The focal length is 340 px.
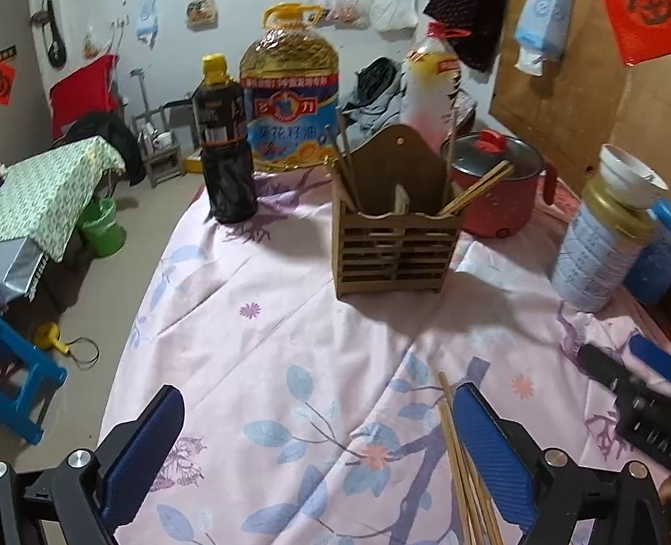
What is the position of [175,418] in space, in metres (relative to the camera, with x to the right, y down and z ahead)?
(-0.055, 0.050, 0.099)

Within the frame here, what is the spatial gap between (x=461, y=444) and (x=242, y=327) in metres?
0.28

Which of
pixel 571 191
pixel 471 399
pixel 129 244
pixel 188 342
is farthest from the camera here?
pixel 129 244

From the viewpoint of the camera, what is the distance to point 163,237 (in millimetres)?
1676

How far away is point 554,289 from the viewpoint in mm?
452

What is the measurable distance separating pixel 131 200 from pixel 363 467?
2.32 m

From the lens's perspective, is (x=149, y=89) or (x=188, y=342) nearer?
(x=188, y=342)

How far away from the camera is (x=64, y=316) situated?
126.0 cm

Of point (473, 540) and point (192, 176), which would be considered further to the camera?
point (192, 176)

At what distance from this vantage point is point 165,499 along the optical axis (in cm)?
23.2

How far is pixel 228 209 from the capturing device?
0.51m

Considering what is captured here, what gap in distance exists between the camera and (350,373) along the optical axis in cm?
34.8

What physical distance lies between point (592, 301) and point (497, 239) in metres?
0.19

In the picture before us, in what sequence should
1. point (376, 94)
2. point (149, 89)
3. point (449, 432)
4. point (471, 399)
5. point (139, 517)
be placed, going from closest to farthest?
point (471, 399), point (139, 517), point (449, 432), point (376, 94), point (149, 89)

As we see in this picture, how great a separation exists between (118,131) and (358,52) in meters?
1.79

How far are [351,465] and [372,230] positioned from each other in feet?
0.79

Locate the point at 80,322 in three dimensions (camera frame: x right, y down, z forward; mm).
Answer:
(-1198, 215, 1247)

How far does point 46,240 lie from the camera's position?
105.0cm

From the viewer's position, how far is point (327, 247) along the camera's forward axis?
1.607ft

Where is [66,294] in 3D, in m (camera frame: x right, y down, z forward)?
(-1.409, 0.092, 1.353)

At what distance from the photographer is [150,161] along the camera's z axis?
199.3cm

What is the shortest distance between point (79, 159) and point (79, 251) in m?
0.55
